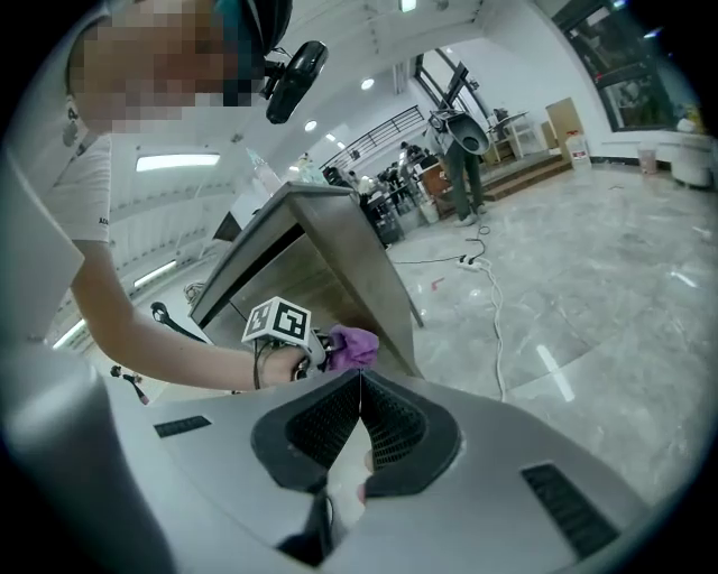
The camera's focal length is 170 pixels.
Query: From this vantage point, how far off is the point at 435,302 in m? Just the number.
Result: 0.974
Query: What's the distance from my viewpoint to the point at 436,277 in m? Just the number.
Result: 1.178
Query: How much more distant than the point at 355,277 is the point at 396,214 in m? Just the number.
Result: 2.400
